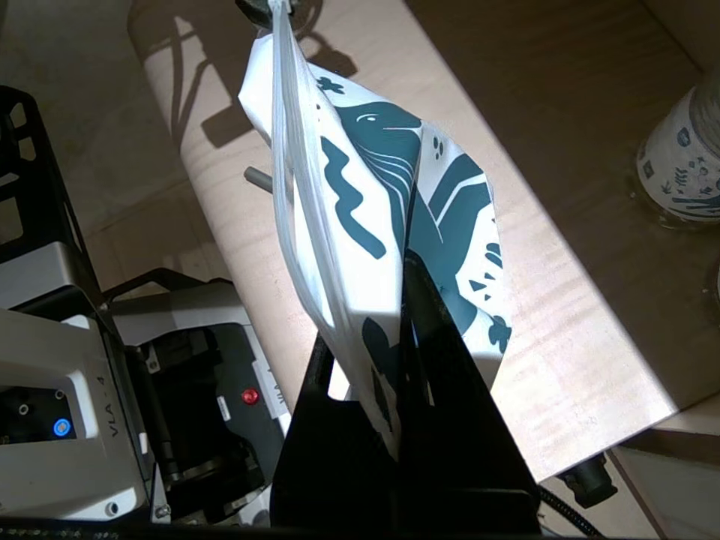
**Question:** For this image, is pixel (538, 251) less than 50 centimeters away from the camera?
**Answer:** Yes

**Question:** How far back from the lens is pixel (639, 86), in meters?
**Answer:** 0.344

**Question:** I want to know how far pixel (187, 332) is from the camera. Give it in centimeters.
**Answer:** 86.9

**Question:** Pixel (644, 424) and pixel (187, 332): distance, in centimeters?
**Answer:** 75.7

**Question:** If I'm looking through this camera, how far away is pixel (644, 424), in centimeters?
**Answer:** 28.0

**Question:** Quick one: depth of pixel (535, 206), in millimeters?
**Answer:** 329

